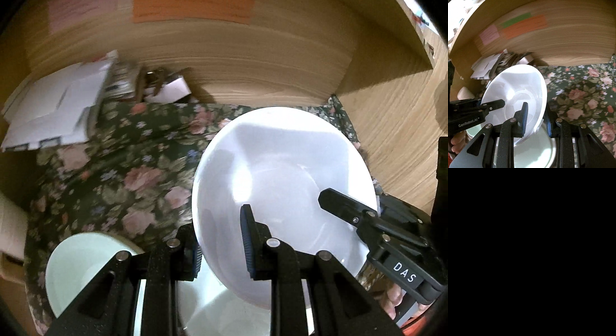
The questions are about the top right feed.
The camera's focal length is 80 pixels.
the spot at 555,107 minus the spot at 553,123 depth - 163 mm
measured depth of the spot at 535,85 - 145 mm
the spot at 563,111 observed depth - 217 mm
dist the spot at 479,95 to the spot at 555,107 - 406 mm
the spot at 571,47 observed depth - 291 mm
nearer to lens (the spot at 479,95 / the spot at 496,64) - the spot at 496,64
